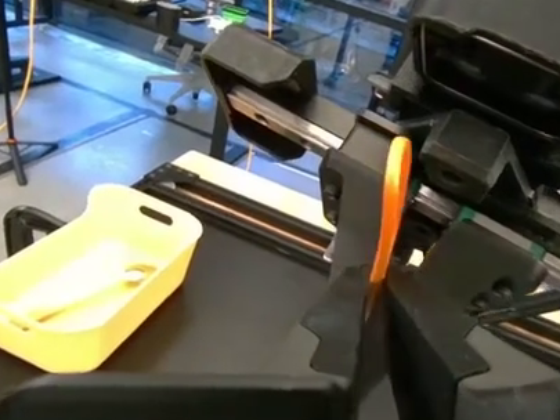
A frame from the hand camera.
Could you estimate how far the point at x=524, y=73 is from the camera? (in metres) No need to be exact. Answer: 0.10 metres
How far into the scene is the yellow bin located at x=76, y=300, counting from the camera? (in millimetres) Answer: 482 millimetres
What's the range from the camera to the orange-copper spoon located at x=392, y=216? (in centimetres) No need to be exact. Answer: 10 centimetres
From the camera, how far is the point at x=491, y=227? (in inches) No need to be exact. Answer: 5 inches
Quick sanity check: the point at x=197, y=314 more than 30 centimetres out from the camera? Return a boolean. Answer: true
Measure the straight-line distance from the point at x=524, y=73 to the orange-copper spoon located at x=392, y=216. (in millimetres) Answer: 45 millimetres
